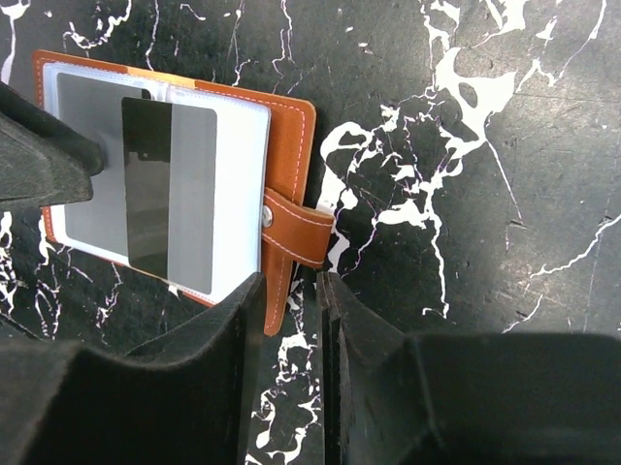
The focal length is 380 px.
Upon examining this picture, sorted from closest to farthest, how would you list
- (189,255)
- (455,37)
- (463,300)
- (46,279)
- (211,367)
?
(211,367) → (455,37) → (463,300) → (189,255) → (46,279)

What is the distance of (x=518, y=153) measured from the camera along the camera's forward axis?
0.444 feet

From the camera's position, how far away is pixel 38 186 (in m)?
0.127

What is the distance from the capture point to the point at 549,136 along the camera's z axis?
131 millimetres

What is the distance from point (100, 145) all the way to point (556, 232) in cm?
20.3

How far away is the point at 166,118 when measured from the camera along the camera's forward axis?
0.543 ft

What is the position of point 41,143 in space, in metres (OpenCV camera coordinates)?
(-0.090, -0.031, 0.125)

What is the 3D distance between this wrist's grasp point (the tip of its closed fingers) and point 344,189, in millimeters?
44

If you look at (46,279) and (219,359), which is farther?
(46,279)

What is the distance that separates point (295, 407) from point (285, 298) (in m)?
0.069

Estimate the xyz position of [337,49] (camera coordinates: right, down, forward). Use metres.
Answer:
(0.010, -0.072, 0.146)

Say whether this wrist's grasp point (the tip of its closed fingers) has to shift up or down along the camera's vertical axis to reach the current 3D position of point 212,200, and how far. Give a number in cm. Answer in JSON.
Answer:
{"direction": "up", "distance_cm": 3.3}

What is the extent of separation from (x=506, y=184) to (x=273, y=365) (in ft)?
0.462

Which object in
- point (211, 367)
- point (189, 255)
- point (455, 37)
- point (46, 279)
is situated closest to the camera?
point (211, 367)

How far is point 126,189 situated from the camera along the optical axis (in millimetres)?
186

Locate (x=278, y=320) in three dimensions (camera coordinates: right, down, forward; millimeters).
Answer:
(-15, 39, 178)

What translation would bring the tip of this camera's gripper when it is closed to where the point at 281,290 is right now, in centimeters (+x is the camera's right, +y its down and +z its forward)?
(-0.5, 0.8, 2.3)

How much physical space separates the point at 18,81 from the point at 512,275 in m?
0.264

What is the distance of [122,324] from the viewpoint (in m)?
0.232

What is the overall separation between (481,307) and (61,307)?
0.252 metres

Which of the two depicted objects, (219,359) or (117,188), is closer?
(219,359)

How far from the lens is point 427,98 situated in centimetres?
14.0

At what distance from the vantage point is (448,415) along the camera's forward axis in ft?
0.099

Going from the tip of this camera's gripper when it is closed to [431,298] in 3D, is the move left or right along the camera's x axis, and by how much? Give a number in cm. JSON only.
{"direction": "right", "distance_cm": 5.9}

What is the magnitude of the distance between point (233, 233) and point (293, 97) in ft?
0.207

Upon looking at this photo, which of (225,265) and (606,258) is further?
(225,265)

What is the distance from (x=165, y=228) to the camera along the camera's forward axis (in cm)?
18.3
